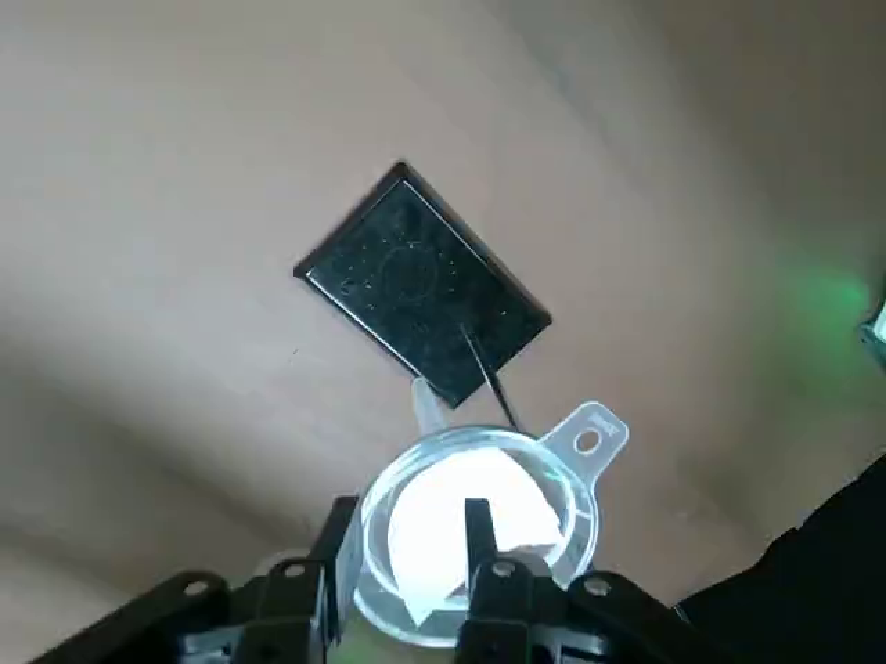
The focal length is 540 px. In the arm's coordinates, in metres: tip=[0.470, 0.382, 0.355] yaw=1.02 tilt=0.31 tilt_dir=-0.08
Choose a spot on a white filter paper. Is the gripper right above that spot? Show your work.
White filter paper: pixel (427, 547)
Going straight down, the gripper lands at: (410, 479)
Gap right in the image ≈ 0.005 m
Gap up in the image ≈ -0.023 m
Image right, in the arm's axes = (cos(yaw), sin(yaw)) = (cos(1.02), sin(1.02)) = (0.523, 0.852)
Image up, in the arm's axes = (-sin(yaw), cos(yaw)) = (-0.852, 0.523)
Move = gap right · image right + gap up · image up = 0.005 · (0.523, 0.852) + (-0.023) · (-0.852, 0.523) = (0.022, -0.008) m
Target = tip + move = (0.470, 0.382) + (0.022, -0.008) = (0.492, 0.374) m
Distance to move = √(0.022² + (-0.008)²) = 0.023 m
Lined up (within 0.02 m)? 0.023 ≥ 0.02, so no
